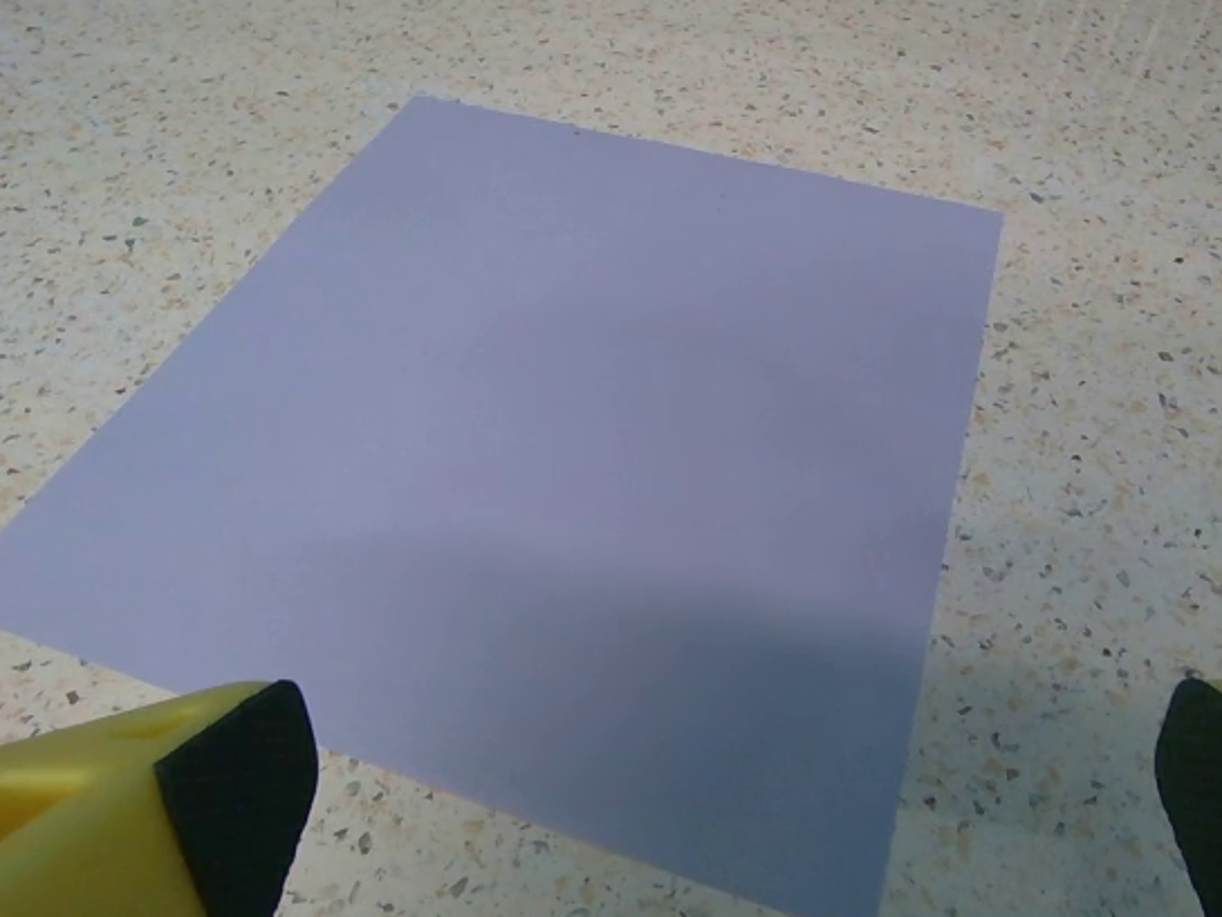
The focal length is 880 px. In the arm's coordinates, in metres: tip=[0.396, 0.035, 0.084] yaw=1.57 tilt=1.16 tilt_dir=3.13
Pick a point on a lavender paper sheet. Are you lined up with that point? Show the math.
Lavender paper sheet: at (554, 458)
Spot straight below the gripper: (720, 881)
Error right in the image ≈ -0.038 m
Error up in the image ≈ 0.088 m
Image right, in the arm's axes = (cos(yaw), sin(yaw)) = (cos(1.57), sin(1.57)) = (0.001, 1.000)
Image up, in the arm's axes = (-sin(yaw), cos(yaw)) = (-1.000, 0.001)
Move = error right × image right + error up × image up = -0.038 × (0.001, 1.000) + 0.088 × (-1.000, 0.001) = (-0.088, -0.038) m
Target = tip + move = (0.396, 0.035) + (-0.088, -0.038) = (0.308, -0.003) m
Distance to move = √((-0.088)² + (-0.038)²) = 0.096 m
Lined up (within 0.02 m)? 0.096 ≥ 0.02, so no
